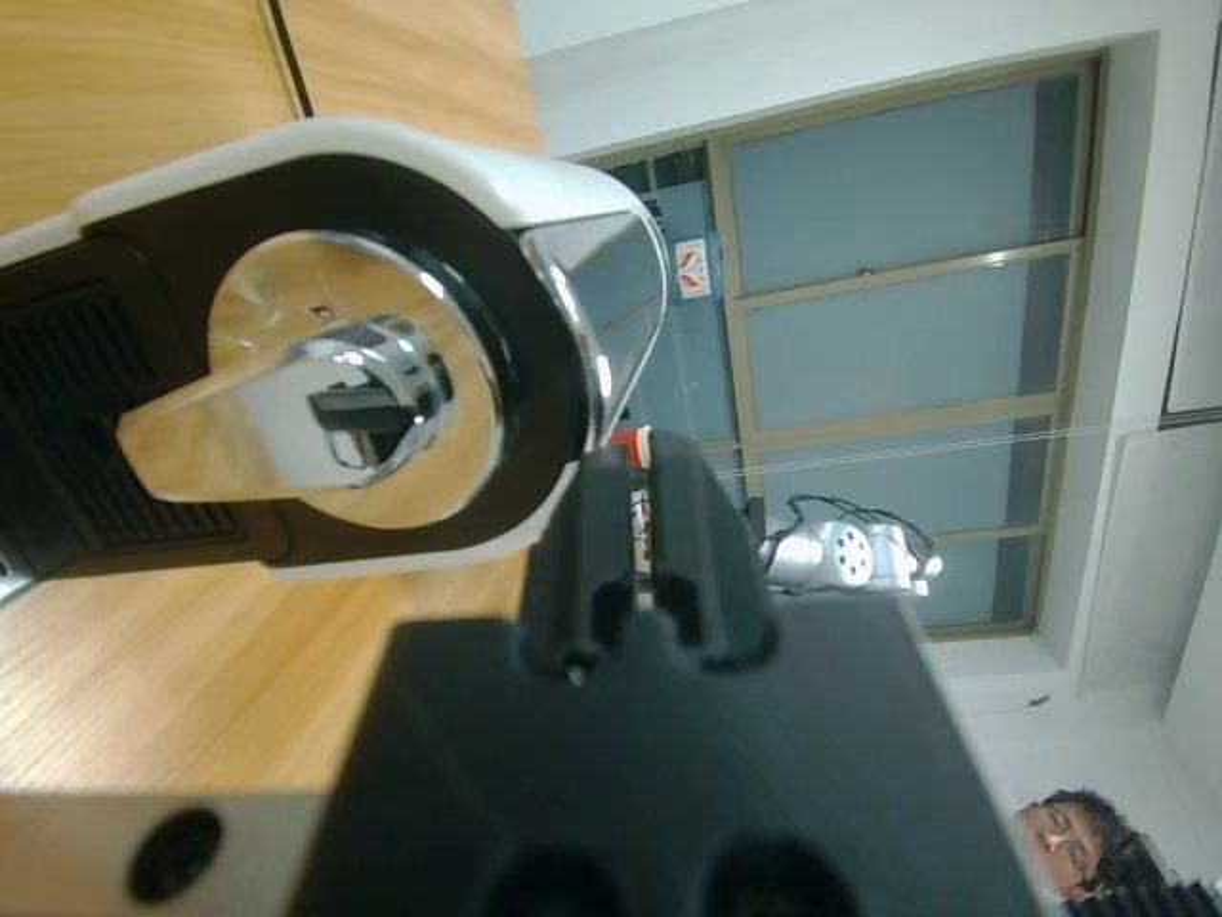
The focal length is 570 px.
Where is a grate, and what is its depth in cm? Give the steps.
Position in the image: (73, 362)
Edge pixels: (33, 302), (172, 543)
Apparent size = √((172 - 33)² + (543 - 302)²) = 278 px
Actual size ≈ 6.5 cm
Depth = focal length × actual size / apparent size = 570 × 6.5 / 278 = 13.3 cm
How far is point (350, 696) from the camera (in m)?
0.338
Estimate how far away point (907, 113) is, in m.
2.063
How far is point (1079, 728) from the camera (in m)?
2.619
